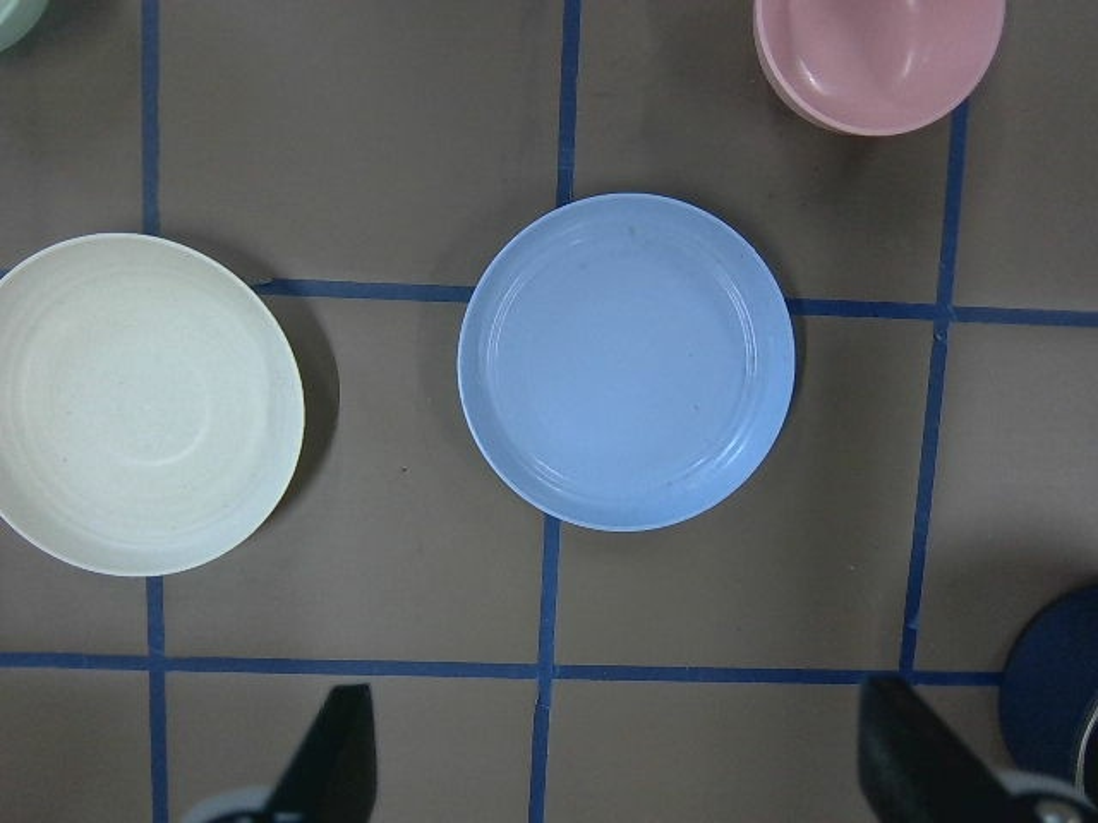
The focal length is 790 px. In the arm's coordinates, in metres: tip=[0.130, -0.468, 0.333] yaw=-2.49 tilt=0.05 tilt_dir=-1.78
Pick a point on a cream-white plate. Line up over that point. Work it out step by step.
Cream-white plate: at (155, 407)
Where the gripper would land: (555, 471)
Error right in the picture ≈ -0.243 m
Error up in the picture ≈ 0.044 m
Picture right, in the arm's axes = (cos(yaw), sin(yaw)) = (cos(-2.49), sin(-2.49)) = (-0.795, -0.606)
Picture up, in the arm's axes = (-sin(yaw), cos(yaw)) = (0.606, -0.795)
Move = error right × picture right + error up × picture up = -0.243 × (-0.795, -0.606) + 0.044 × (0.606, -0.795) = (0.220, 0.112) m
Target = tip + move = (0.130, -0.468) + (0.220, 0.112) = (0.350, -0.356) m
Distance to move = √(0.220² + 0.112²) = 0.247 m
Already lined up (within 0.02 m)? 0.247 ≥ 0.02, so no
